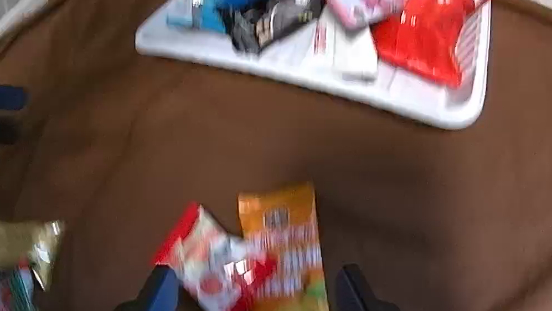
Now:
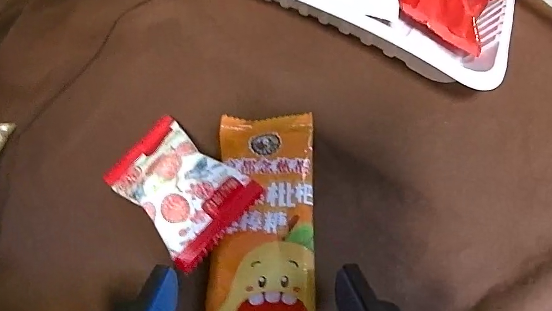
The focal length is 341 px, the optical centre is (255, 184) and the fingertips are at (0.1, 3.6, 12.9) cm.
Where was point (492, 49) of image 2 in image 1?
[471, 75]
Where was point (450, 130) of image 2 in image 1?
[441, 166]
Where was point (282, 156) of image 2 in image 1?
[292, 224]
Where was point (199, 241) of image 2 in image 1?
[234, 308]
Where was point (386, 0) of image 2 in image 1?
[364, 56]
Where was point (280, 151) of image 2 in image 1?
[289, 220]
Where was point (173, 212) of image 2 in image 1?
[210, 286]
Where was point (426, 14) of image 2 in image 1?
[404, 54]
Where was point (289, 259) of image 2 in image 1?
[308, 310]
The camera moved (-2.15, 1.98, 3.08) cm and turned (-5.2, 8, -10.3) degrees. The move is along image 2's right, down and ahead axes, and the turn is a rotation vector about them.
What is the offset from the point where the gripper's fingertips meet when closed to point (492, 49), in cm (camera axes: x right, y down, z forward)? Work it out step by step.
Match in image 1: (471, 75)
Lens distortion: too large to triangulate
Estimated depth ≈ 15.8 cm
Right of the camera ≈ 14.4 cm
Down from the camera ≈ -8.2 cm
Offset = (right, down, depth) - fingertips = (14.4, -8.2, 15.8) - (0.1, 3.6, 12.9) = (14.3, -11.8, 2.9) cm
If I closed now, would that point be between the fingertips? no
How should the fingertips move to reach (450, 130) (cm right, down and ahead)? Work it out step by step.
Match in image 1: (441, 166)
Lens distortion: too large to triangulate
Estimated depth ≈ 16.5 cm
Right of the camera ≈ 10.9 cm
Down from the camera ≈ -3.0 cm
Offset = (right, down, depth) - fingertips = (10.9, -3.0, 16.5) - (0.1, 3.6, 12.9) = (10.8, -6.6, 3.6) cm
If I closed now, would that point be between the fingertips? no
